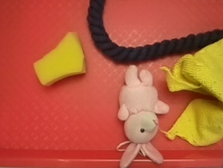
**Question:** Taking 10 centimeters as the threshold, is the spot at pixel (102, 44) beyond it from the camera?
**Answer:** Yep

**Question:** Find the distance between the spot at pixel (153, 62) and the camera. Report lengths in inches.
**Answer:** Approximately 11.5 inches

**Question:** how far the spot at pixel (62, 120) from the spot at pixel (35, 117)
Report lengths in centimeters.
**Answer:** Approximately 3.0 centimeters

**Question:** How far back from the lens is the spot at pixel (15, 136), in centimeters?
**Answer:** Approximately 29.2 centimeters

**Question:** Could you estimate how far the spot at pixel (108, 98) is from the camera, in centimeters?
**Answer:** Approximately 29.1 centimeters

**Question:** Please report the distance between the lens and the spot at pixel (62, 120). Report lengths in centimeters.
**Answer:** Approximately 29.1 centimeters

